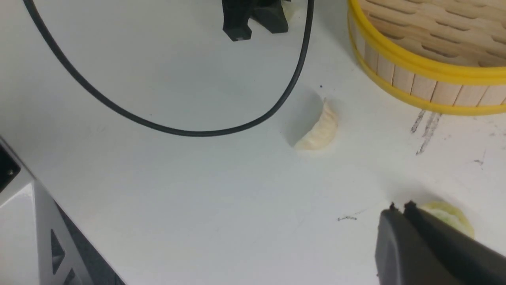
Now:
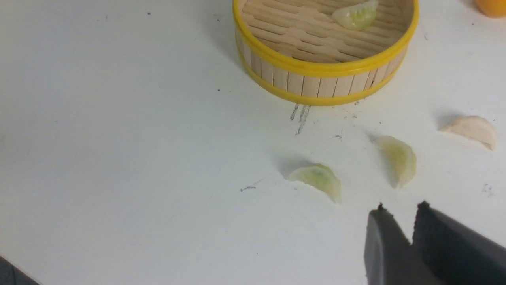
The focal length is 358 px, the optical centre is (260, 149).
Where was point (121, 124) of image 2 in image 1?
[212, 123]
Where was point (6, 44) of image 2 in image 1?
[110, 25]
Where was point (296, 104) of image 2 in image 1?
[422, 111]
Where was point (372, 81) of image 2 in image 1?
out of view
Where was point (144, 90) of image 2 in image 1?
[237, 83]
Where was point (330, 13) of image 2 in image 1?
out of view
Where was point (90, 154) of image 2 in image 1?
[180, 155]
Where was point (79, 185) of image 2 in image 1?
[168, 188]
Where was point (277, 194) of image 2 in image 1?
hidden
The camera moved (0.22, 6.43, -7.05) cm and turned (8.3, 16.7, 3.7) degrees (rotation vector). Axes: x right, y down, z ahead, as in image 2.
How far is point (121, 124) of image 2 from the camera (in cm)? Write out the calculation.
In image 1: (212, 123)
Lens distortion: small
Without the rotation = (212, 123) rotated by (-8.3, -16.7, -3.7) degrees = (98, 182)
Shift in y = 182 − 124 = 58 px
Pixels from centre = 182 − 149 = 33 px
Depth = (focal length × move down − pixels from centre × move ahead) / shift = (358 × 6.43 − 33 × (-7.05)) / 58 = (2301.94 − (-232.65)) / 58 = 2534.59 / 58 = 43.7 cm
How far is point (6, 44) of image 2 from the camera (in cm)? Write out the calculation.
In image 1: (110, 25)
Lens distortion: small
Without the rotation = (110, 25) rotated by (-8.3, -16.7, -3.7) degrees = (-32, 78)
Shift in x = -32 − 6 = -38 px
Pixels from centre = -32 − 260 = -292 px
Depth = (focal length × move right − pixels from centre × move ahead) / shift = (358 × 0.22 − (-292) × (-7.05)) / (-38) = (78.76 − 2058.6) / (-38) = -1979.84 / (-38) = 52.1 cm
